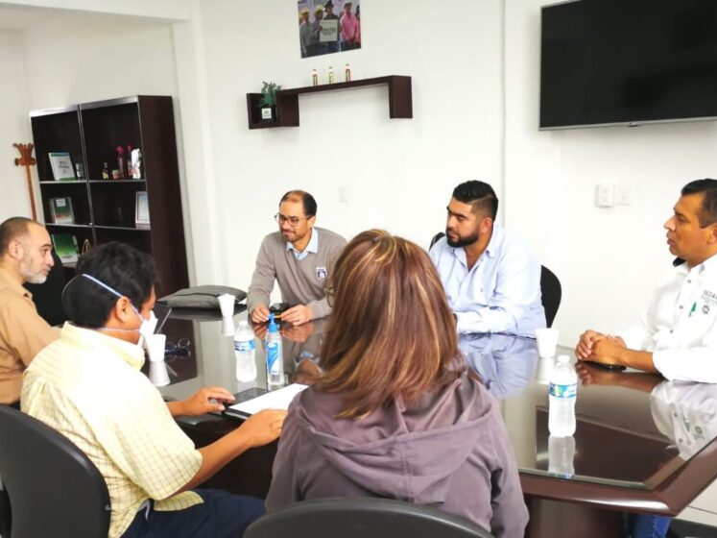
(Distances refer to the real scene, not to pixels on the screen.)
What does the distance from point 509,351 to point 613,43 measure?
169 centimetres

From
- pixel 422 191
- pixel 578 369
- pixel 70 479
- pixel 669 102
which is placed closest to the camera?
pixel 70 479

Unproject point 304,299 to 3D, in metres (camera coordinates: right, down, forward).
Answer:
(-0.25, 0.14, 3.15)

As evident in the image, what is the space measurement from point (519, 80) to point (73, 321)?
2.70 meters

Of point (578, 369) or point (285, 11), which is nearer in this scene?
point (578, 369)

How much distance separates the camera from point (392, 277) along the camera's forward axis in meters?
1.07

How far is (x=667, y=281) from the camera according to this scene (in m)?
2.14

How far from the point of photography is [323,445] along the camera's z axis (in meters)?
1.04

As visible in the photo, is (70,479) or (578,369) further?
(578,369)

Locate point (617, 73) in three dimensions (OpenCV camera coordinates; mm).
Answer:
(1178, -889, 3065)

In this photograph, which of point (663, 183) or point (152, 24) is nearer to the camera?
point (663, 183)

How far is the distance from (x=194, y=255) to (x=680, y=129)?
3684 millimetres

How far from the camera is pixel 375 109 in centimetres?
416

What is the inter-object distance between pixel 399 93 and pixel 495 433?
3063 millimetres

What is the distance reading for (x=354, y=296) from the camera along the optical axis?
108 centimetres

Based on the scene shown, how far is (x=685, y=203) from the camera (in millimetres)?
1954

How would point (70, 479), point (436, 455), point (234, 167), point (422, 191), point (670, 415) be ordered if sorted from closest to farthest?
1. point (436, 455)
2. point (70, 479)
3. point (670, 415)
4. point (422, 191)
5. point (234, 167)

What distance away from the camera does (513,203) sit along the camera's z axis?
11.7 ft

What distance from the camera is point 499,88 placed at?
358 centimetres

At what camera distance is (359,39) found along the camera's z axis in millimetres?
4161

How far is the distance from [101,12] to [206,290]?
8.26ft

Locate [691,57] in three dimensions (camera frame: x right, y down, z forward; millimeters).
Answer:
(1395, -887, 2828)

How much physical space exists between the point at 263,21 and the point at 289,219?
7.43ft
